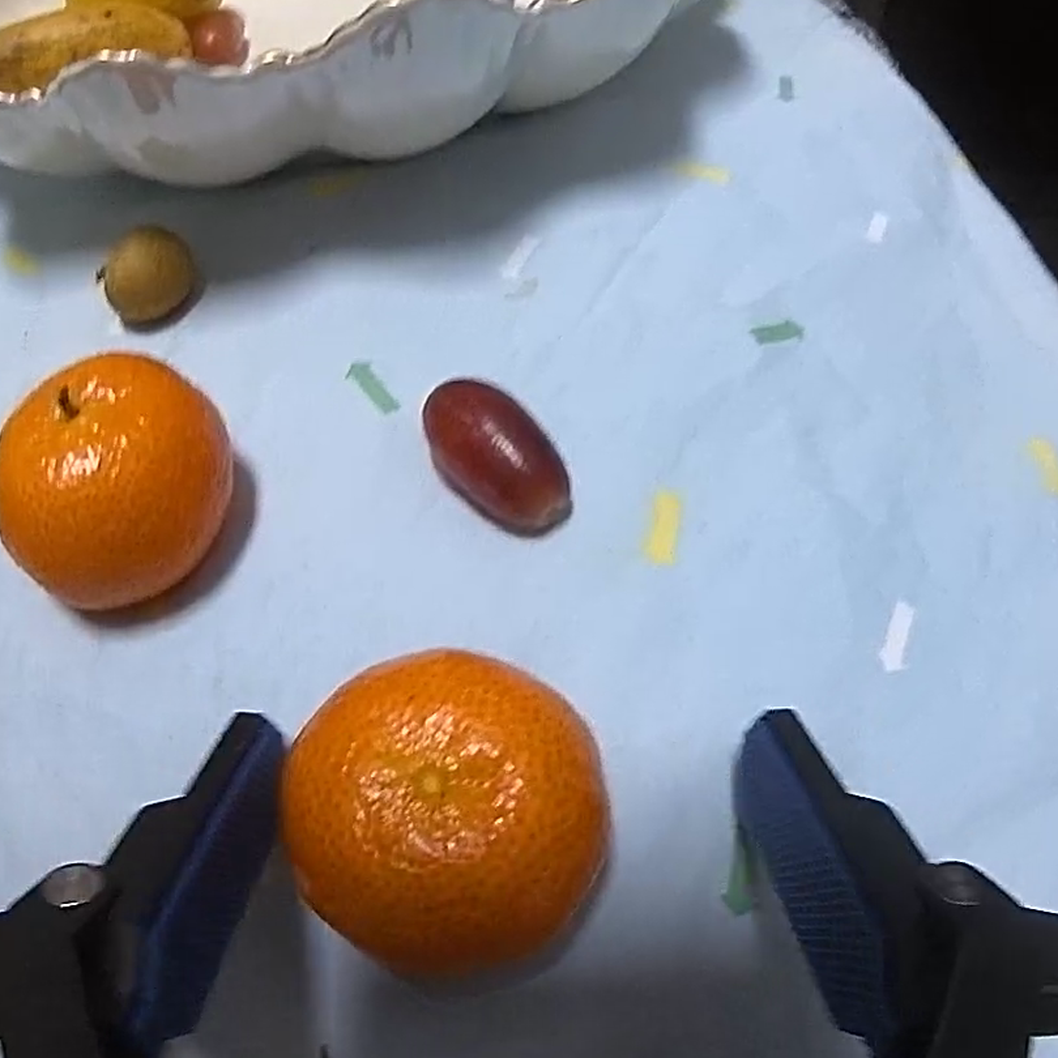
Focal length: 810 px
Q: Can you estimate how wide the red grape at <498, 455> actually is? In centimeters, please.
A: Just about 2.0 cm.
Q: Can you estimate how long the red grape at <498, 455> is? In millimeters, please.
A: Looks like 34 mm.
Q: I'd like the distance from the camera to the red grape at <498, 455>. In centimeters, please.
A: I'd say 14.2 cm.
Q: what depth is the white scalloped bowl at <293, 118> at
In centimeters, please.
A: Estimated at 15.3 cm.
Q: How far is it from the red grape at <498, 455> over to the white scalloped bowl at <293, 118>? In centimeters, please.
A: It's about 8.6 cm.
